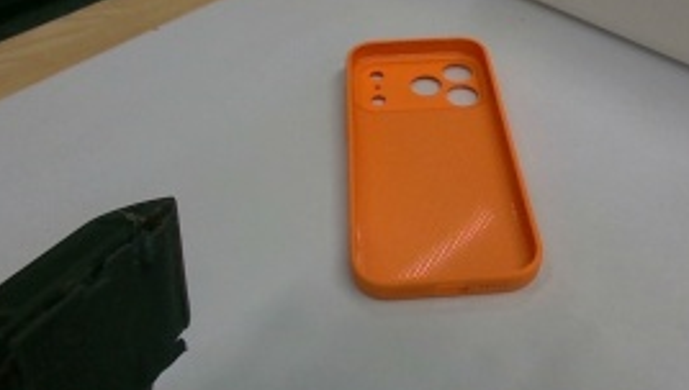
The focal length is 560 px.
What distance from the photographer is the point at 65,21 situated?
0.405 metres

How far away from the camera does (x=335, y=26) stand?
34.1 cm

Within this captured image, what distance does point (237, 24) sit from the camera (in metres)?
0.352

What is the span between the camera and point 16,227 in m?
0.255

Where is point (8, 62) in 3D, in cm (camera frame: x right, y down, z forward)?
(-21.0, -8.4, 37.4)

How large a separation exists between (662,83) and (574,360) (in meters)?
0.175

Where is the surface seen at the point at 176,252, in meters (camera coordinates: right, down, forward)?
(-0.025, 0.009, 0.085)

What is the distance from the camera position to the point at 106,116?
30.1 centimetres

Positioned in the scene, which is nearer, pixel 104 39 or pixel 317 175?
pixel 317 175

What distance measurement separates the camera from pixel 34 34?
15.66 inches

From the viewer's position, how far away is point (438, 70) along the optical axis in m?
0.300

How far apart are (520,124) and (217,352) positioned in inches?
6.89

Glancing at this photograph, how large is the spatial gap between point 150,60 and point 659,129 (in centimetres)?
27.8

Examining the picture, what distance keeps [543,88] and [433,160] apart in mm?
81

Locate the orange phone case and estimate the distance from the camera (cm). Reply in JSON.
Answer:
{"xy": [438, 170], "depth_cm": 25.3}

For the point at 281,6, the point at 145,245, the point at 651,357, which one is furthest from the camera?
the point at 281,6

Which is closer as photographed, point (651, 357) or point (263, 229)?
point (651, 357)

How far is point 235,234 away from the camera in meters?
0.242
